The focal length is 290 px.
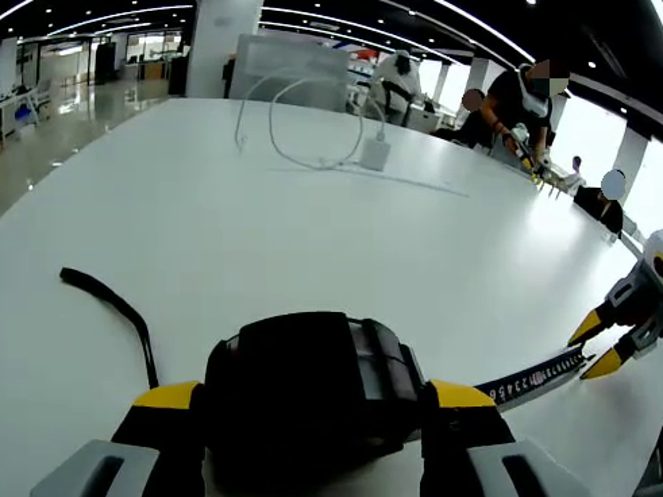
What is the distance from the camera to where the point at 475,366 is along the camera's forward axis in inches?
7.48

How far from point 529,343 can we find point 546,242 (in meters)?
0.368

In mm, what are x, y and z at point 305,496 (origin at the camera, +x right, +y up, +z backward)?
(-12, -120, -100)

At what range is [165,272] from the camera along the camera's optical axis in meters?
0.196

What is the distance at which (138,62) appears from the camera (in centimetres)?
378.7

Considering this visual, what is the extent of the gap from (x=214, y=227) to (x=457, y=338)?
239mm

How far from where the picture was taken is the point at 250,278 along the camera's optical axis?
0.215 meters

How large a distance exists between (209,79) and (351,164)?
16.545 ft

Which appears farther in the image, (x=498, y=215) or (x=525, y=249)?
(x=498, y=215)

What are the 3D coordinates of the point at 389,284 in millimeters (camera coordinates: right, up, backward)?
(52, -32, -250)

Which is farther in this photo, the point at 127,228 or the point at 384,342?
the point at 127,228

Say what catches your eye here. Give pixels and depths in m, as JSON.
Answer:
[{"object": "black tape measure case", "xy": [311, 386], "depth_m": 0.075}]

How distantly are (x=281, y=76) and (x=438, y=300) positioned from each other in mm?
1057

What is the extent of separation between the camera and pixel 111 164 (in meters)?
0.326

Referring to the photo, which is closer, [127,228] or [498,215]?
[127,228]

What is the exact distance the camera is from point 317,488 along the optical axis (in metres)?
0.105

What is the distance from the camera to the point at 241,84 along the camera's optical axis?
920 mm

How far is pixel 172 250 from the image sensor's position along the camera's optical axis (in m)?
0.217
